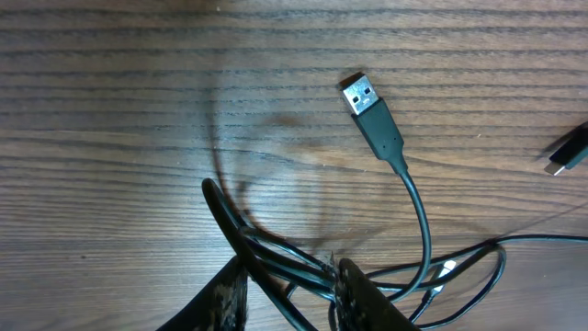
Estimate how far the point at [112, 212] lies from the point at [398, 181] in the physical scene. Report lengths in cm. Tell me briefly.
Around 15.6 cm, point to point.
Work out how far the point at [398, 181] is from the camera's viewpoint. Report lengths in cm. Tell me briefly.
Maybe 17.1 cm.
Which sits closer to the camera, the point at [130, 226] or the point at [64, 149], in this frame? Answer in a sentence.
The point at [64, 149] sits closer.
How much distance separates the camera from the point at [86, 156] in cm? Tell me briefly.
Roughly 13.1 cm.
